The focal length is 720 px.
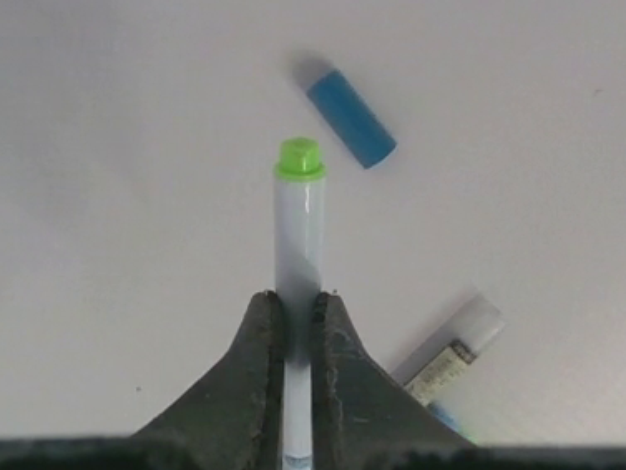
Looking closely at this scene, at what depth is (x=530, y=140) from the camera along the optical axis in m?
0.218

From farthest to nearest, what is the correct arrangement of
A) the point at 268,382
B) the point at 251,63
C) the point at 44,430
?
1. the point at 44,430
2. the point at 251,63
3. the point at 268,382

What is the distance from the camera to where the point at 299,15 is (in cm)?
21.2

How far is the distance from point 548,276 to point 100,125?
14.9cm

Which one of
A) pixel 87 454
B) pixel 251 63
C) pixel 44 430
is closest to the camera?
pixel 87 454

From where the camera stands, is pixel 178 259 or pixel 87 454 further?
pixel 178 259

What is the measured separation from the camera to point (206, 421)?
0.272ft

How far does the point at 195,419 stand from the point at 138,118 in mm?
154

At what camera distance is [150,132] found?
0.222 m

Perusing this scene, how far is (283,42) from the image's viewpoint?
0.703ft

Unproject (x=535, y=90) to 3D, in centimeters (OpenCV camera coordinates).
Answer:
(6.7, -4.4, 21.5)

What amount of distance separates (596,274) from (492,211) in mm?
40

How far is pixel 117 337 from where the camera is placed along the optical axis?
0.237 metres

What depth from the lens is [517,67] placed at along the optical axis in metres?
0.213

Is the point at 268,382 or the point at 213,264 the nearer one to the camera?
the point at 268,382

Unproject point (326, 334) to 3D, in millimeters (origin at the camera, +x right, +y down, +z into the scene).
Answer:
(2, 16, 117)

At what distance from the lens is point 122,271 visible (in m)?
0.232

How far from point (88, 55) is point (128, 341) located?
93 mm

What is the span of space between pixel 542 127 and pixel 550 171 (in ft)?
0.046

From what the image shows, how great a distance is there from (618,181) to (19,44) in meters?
0.189

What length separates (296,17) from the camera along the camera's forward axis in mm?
213

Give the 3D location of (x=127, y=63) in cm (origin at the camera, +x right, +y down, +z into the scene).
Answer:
(-5.7, -5.2, 21.7)

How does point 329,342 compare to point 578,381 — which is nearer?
point 329,342
